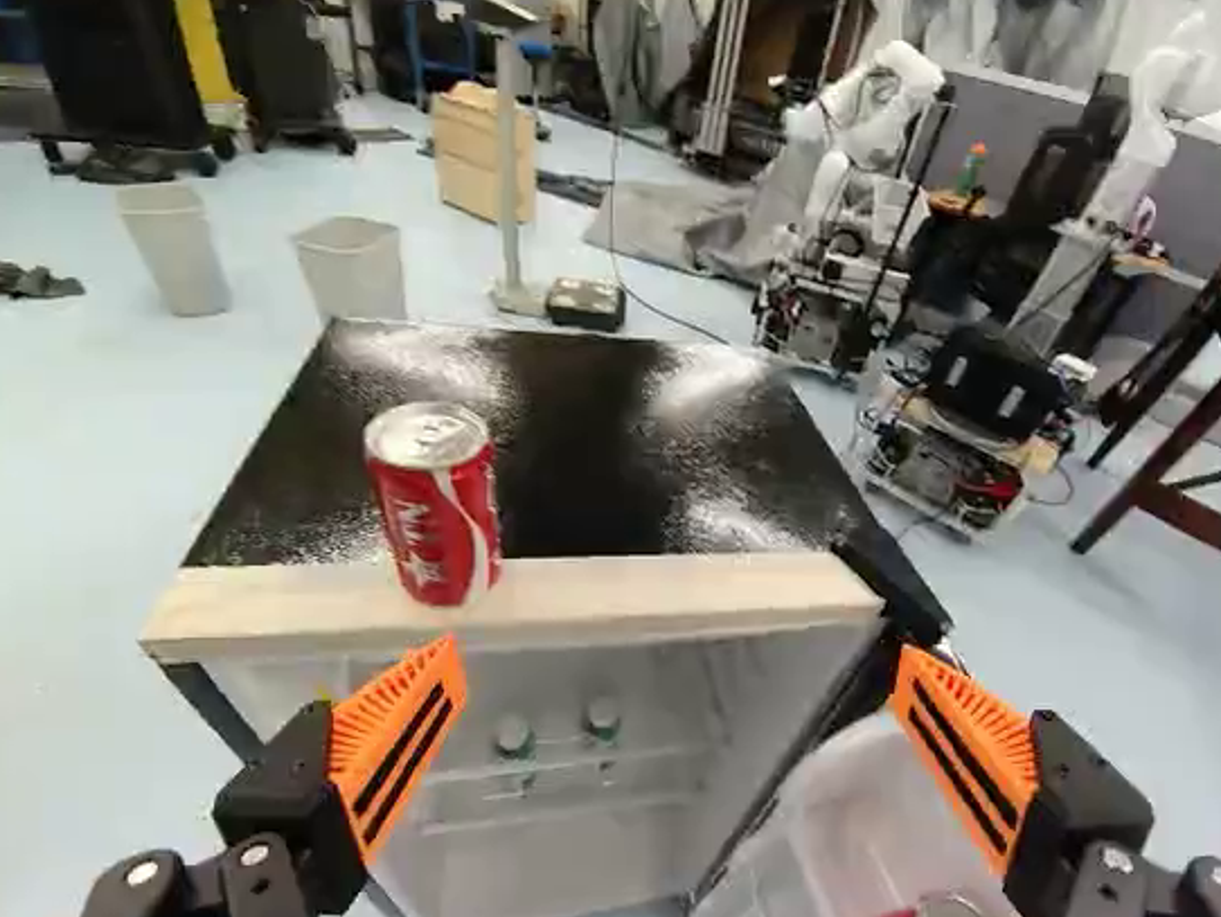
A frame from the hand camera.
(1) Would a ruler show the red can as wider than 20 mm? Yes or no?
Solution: yes
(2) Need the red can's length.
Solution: 114 mm
